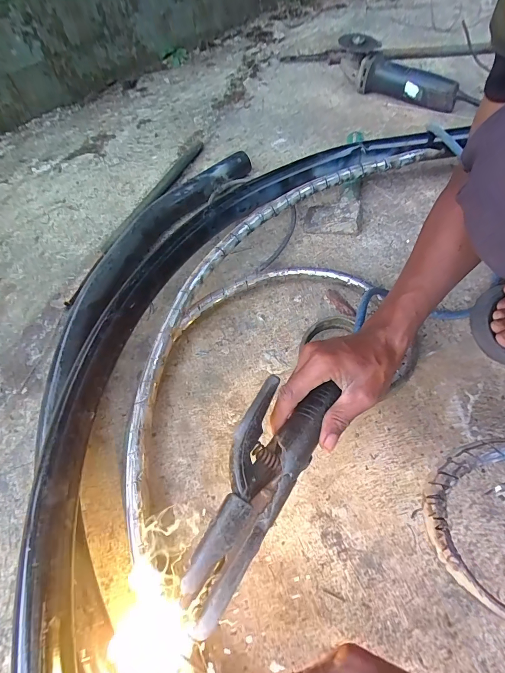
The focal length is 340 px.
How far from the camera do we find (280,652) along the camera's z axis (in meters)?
0.32

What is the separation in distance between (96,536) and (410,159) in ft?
2.36

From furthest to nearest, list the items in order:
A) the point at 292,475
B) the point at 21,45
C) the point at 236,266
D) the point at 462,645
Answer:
the point at 21,45
the point at 236,266
the point at 462,645
the point at 292,475

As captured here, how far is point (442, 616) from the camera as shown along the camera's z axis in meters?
0.33

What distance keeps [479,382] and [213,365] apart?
0.35 m

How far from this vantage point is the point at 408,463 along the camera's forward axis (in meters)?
0.40

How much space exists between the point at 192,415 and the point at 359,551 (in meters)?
0.24

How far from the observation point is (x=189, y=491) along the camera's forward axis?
0.40 m

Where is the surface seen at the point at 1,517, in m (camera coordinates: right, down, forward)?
(-0.295, 0.213, 0.396)

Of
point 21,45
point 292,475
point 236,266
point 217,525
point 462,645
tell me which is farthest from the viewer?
point 21,45

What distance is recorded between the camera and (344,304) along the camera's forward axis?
501 millimetres

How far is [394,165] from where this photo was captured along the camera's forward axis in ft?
1.88

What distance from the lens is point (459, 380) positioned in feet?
1.45

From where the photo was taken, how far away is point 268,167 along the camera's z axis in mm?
695

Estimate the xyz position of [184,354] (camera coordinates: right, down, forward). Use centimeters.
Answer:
(-9.9, 2.7, 48.5)

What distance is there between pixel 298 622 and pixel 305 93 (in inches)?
40.46

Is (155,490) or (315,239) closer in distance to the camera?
(155,490)

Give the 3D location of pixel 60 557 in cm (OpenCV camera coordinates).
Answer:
(-16.8, 19.4, 29.5)

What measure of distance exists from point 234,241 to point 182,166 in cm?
31.7

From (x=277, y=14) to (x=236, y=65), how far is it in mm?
387

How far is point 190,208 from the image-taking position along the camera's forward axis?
2.009 ft

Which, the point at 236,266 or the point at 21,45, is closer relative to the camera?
the point at 236,266
